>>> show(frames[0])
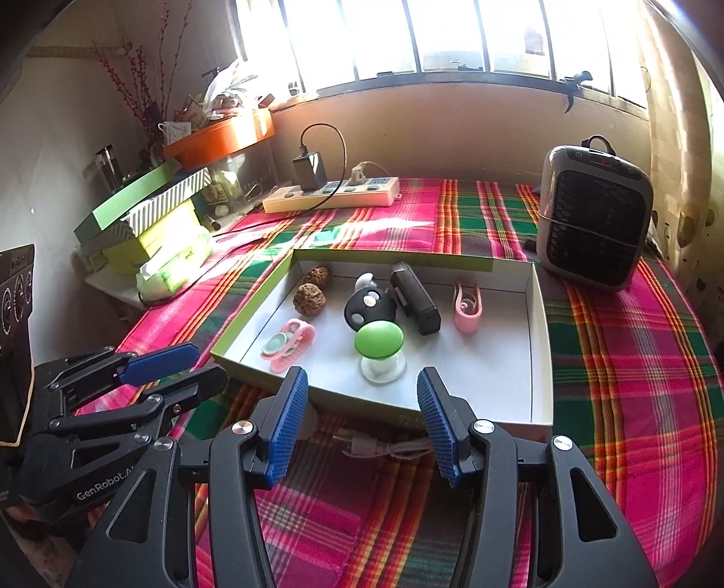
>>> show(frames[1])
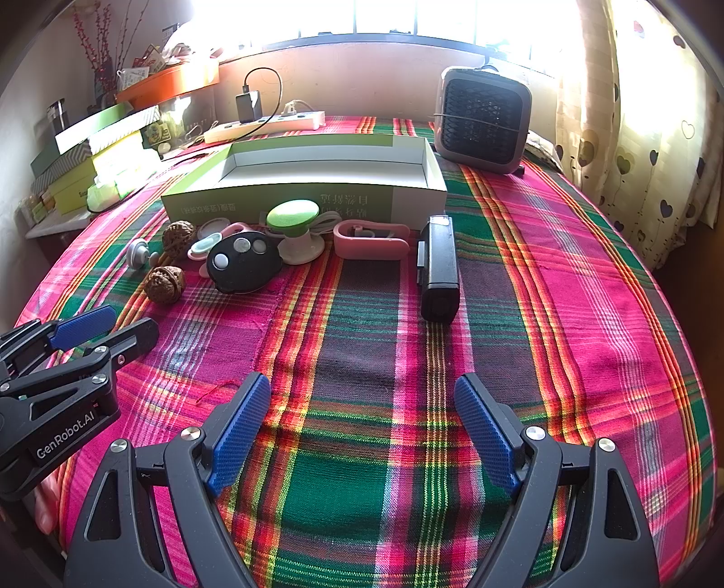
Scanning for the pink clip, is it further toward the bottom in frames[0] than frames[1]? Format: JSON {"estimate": "yes"}
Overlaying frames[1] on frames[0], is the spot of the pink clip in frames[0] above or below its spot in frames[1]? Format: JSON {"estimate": "below"}
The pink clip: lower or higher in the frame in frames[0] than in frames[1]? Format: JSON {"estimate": "lower"}
